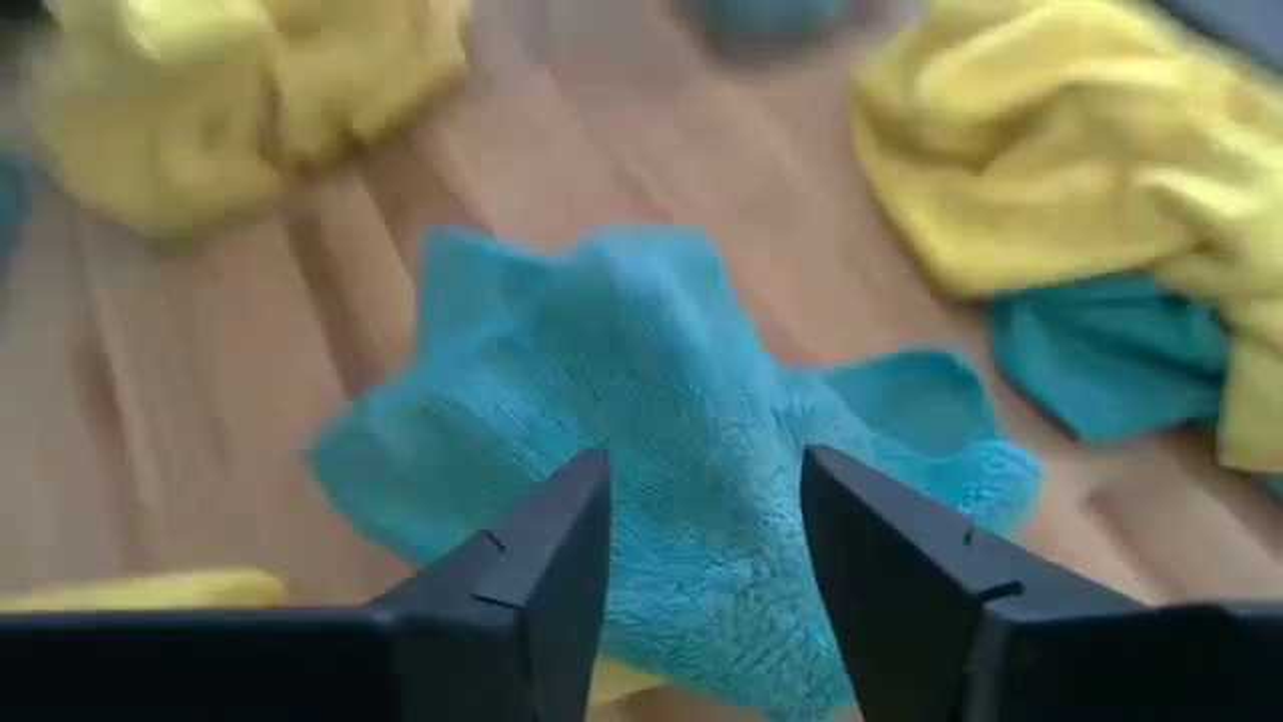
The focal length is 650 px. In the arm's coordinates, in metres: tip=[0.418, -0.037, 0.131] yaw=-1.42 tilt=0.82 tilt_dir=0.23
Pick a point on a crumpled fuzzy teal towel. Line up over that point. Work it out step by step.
Crumpled fuzzy teal towel: pixel (662, 452)
Where the gripper would land: (717, 562)
Error right in the image ≈ -0.015 m
Error up in the image ≈ 0.034 m
Image right, in the arm's axes = (cos(yaw), sin(yaw)) = (cos(-1.42), sin(-1.42)) = (0.150, -0.989)
Image up, in the arm's axes = (-sin(yaw), cos(yaw)) = (0.989, 0.150)
Move = error right * image right + error up * image up = -0.015 * (0.150, -0.989) + 0.034 * (0.989, 0.150) = (0.031, 0.020) m
Target = tip + move = (0.418, -0.037) + (0.031, 0.020) = (0.449, -0.017) m
Length of the move = sqrt(0.031^2 + 0.020^2) = 0.037 m
Already lined up (within 0.02 m)? 0.037 >= 0.02, so no
